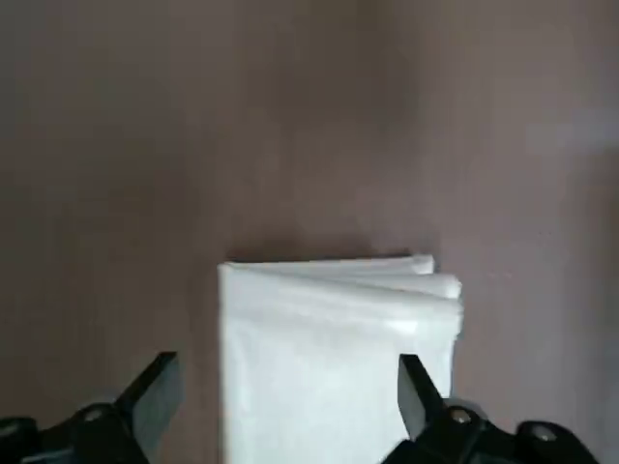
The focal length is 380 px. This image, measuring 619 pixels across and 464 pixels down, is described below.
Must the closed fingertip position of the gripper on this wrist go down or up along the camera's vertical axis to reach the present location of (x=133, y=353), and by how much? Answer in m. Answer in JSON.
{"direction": "down", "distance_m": 0.029}

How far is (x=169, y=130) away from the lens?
0.831ft

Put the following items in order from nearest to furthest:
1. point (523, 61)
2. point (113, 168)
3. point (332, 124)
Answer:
point (113, 168) → point (332, 124) → point (523, 61)

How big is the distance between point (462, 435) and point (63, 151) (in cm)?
25.8

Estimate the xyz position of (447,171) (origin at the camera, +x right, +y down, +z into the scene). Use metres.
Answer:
(0.127, -0.061, 0.349)

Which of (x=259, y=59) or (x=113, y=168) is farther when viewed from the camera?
(x=259, y=59)

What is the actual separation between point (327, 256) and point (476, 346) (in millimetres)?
203

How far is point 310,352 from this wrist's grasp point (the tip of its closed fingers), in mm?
131

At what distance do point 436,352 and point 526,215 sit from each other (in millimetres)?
213

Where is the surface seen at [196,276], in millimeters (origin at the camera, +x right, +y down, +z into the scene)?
(-82, 28, 269)

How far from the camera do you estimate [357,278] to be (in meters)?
0.276

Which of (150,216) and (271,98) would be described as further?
(271,98)

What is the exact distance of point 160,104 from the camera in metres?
0.249

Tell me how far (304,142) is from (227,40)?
8.9cm

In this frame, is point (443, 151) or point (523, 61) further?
point (523, 61)

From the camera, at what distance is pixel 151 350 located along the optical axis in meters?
0.259

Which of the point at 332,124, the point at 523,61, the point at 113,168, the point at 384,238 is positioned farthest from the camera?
the point at 523,61

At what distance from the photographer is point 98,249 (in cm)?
24.1

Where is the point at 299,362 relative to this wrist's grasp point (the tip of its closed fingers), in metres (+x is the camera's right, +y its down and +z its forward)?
(-0.001, 0.044, 0.128)

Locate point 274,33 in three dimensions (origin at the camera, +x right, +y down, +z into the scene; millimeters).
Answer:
(-27, -150, 273)

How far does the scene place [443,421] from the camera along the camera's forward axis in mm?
94

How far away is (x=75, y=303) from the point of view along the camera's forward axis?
0.239m

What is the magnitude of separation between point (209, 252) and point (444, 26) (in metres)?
0.281

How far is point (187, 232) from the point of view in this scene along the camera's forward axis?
0.264 meters

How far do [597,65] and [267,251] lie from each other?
41.7 cm

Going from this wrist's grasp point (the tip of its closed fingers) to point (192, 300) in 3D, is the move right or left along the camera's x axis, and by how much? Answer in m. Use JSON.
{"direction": "left", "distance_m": 0.077}

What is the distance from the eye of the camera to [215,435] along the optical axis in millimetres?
283
